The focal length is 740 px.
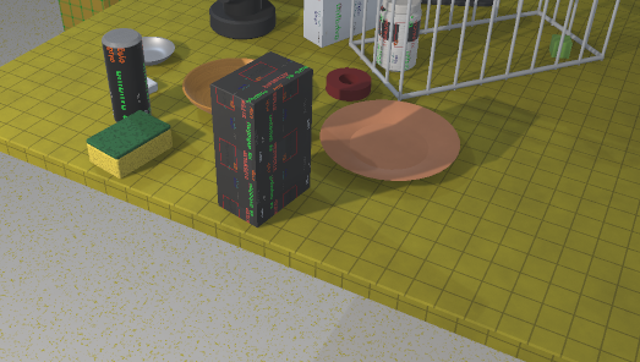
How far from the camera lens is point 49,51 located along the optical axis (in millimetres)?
1236

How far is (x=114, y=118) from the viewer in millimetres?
1075

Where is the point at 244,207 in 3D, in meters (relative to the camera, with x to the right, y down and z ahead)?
(-0.092, 0.032, 0.906)

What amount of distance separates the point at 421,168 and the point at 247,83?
0.29m

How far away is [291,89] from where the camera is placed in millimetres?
845

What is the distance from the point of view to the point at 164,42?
1242 mm

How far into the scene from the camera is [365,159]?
1.02 m

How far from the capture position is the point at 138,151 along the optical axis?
0.98 m

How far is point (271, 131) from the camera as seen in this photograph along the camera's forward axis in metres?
0.85

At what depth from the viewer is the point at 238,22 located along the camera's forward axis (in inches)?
49.92

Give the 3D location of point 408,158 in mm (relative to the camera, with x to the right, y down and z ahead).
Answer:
(122, -31, 1024)

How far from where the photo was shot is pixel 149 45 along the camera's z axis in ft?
4.09

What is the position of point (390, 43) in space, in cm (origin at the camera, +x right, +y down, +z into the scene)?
(10.9, -21.2, 113.2)
